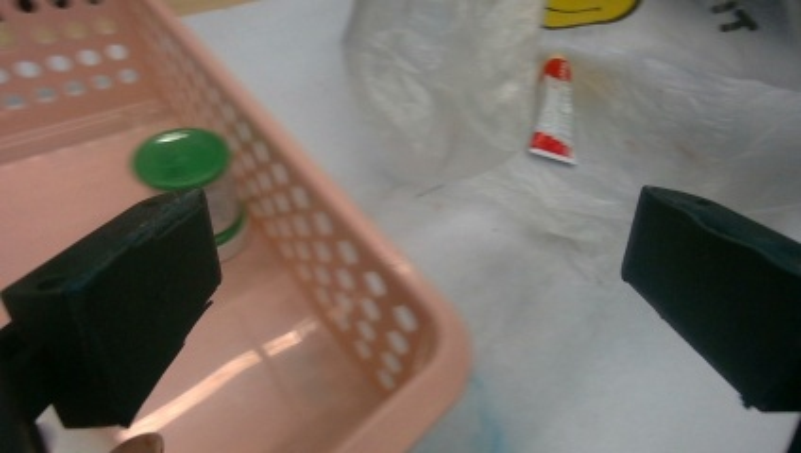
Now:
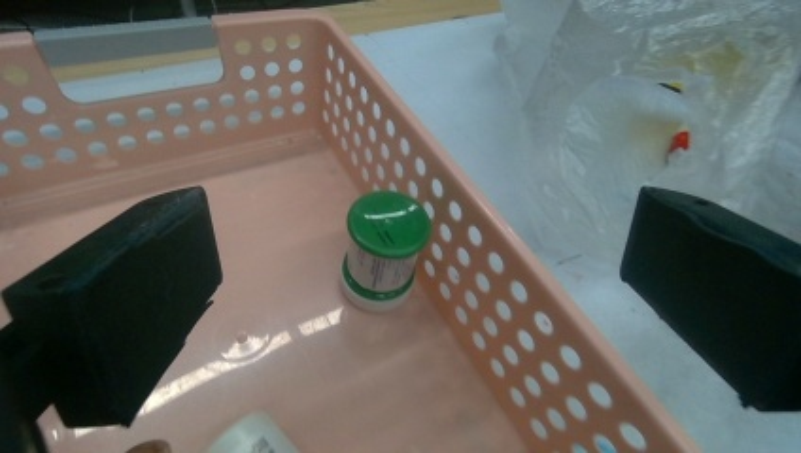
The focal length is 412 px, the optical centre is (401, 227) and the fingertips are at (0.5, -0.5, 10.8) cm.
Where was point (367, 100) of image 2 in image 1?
[181, 58]
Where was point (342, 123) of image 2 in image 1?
[170, 86]
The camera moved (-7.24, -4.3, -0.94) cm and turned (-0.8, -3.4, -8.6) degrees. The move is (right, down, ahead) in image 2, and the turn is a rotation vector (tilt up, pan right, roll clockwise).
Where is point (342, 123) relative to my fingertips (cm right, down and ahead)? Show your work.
In image 1: (170, 86)
Lens distortion: small
Without the rotation = (170, 86) rotated by (0.8, 3.4, 8.6) degrees = (223, 53)
Parallax in x = 223 - 342 = -119 px
Pixels from centre = 223 - 401 = -178 px
Depth = (focal length · move right - pixels from centre · move ahead) / parallax = (412 · (-7.24) - (-178) · (-0.94)) / (-119) = (-2982.88 - 167.32) / (-119) = -3150.2 / (-119) = 26.5 cm
Right of the camera = (x - centre x) · depth / focal length = (342 - 401) · 26.5 / 412 = -3.8 cm
Down from the camera = (y - centre y) · depth / focal length = (123 - 227) · 26.5 / 412 = -6.7 cm
Offset = (right, down, depth) - fingertips = (-3.8, -6.7, 26.5) - (0.5, -0.5, 10.8) = (-4.3, -6.2, 15.7) cm
Between the fingers? no
